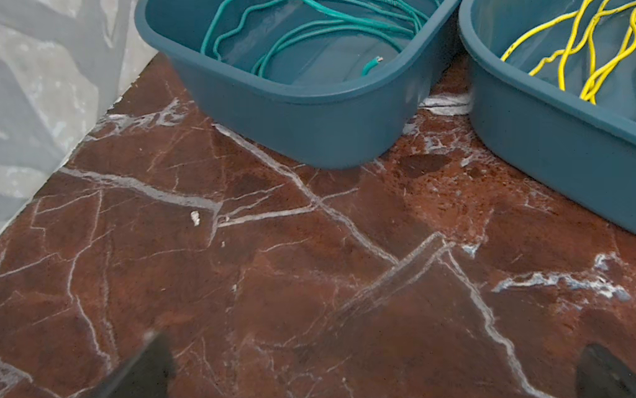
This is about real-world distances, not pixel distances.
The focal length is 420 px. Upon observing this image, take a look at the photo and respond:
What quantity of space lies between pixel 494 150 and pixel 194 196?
0.159 meters

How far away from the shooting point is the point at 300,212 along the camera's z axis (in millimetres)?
219

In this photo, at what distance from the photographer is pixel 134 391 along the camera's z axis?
0.313ft

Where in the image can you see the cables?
(616, 18)

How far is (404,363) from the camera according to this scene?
0.567 feet

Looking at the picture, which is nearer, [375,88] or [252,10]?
[375,88]

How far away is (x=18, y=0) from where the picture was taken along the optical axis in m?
0.286

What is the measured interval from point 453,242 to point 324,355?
2.87 inches

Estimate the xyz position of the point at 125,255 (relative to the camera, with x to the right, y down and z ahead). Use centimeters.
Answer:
(-9.1, 2.3, 22.4)

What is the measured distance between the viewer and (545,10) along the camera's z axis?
238 millimetres

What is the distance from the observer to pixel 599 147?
0.148 meters

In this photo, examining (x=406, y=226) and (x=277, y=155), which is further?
(x=277, y=155)

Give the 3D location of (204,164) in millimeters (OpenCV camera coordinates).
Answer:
(-63, -20, 247)

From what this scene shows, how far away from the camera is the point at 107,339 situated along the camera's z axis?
20.2cm

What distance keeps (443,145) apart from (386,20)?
0.117 metres

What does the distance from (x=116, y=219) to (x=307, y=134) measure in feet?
0.369

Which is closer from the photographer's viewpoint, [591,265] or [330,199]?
[591,265]

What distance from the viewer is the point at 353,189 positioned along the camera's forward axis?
0.220 meters
